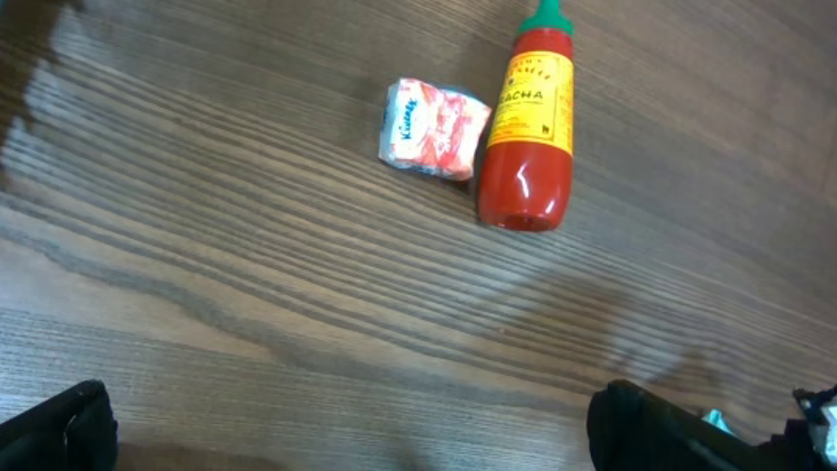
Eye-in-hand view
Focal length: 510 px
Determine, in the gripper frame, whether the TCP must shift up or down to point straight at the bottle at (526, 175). Move down.
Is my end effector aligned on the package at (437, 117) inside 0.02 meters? No.
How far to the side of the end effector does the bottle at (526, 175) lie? 11.1 centimeters right, approximately.
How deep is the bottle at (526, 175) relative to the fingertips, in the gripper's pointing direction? Close to 24.5 centimeters.
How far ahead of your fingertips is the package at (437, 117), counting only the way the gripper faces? That'd be 26.3 centimeters.
